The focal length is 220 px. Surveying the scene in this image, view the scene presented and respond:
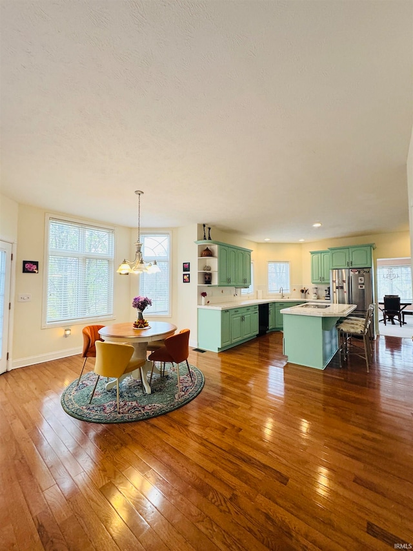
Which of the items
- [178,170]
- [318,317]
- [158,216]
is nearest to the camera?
[178,170]

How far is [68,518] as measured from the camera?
4.43 ft

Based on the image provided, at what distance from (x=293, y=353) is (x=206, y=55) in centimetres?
417

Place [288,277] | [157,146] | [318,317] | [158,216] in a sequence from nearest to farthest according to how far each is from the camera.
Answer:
[157,146] → [318,317] → [158,216] → [288,277]

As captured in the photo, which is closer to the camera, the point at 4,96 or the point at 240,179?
the point at 4,96

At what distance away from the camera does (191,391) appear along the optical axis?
2943 millimetres

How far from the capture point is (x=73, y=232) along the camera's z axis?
4.57 metres

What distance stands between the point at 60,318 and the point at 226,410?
12.1 feet

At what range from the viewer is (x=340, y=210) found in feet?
13.6

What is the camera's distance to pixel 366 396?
283 cm

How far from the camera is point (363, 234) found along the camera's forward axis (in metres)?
6.17

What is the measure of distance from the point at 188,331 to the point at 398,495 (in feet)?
7.70

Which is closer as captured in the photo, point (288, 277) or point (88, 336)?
point (88, 336)

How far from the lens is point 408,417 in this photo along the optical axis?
2.38m

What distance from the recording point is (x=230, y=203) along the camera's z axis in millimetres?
3811

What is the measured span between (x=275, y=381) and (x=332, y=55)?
3521 mm

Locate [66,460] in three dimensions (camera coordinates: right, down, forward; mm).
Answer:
(-1164, 1542, 1808)

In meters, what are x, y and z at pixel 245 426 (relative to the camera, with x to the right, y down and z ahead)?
(0.40, 1.55, 2.24)

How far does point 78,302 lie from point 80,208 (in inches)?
75.9

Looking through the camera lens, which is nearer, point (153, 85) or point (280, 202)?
point (153, 85)

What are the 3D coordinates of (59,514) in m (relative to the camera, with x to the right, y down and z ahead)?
(-0.93, 1.52, 1.38)

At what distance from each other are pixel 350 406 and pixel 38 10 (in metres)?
4.17

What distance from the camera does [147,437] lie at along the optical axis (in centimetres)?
208
